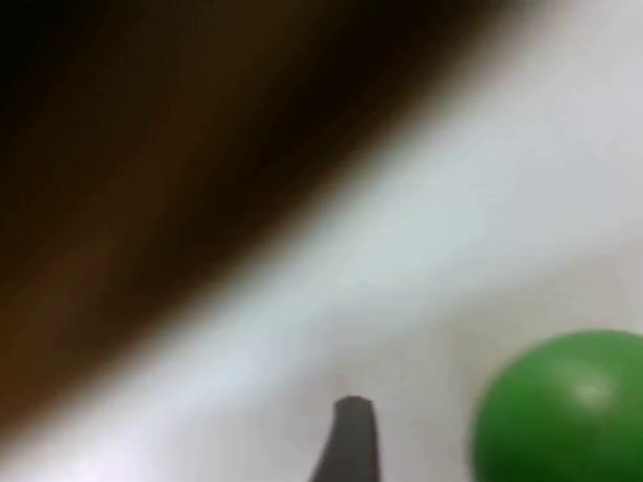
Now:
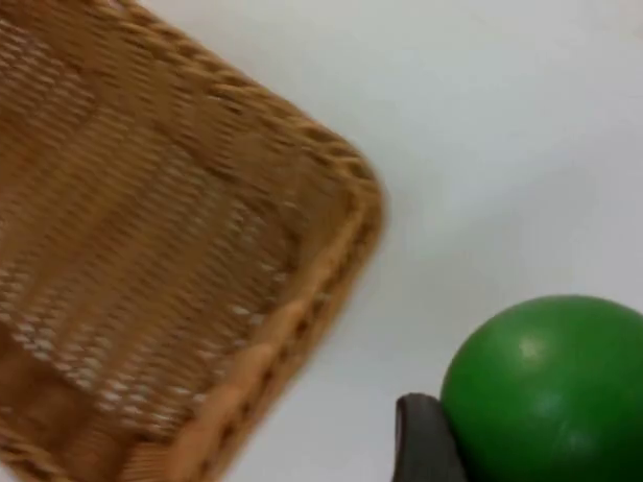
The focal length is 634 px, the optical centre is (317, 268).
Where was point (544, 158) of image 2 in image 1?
out of view
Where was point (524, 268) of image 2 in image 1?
out of view
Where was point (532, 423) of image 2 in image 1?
moved
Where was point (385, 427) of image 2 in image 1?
out of view
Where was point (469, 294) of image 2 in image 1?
out of view
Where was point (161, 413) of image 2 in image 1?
out of view
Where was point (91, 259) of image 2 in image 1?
out of view
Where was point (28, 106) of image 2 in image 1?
out of view
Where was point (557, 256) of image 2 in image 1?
out of view
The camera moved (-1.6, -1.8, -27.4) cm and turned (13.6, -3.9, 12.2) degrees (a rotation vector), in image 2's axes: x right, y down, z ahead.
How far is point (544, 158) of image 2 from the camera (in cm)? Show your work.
In image 1: out of view, so can't triangulate
Depth ≈ 43.2 cm
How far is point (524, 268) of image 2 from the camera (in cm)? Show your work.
In image 1: out of view, so can't triangulate
Depth ≈ 41.1 cm
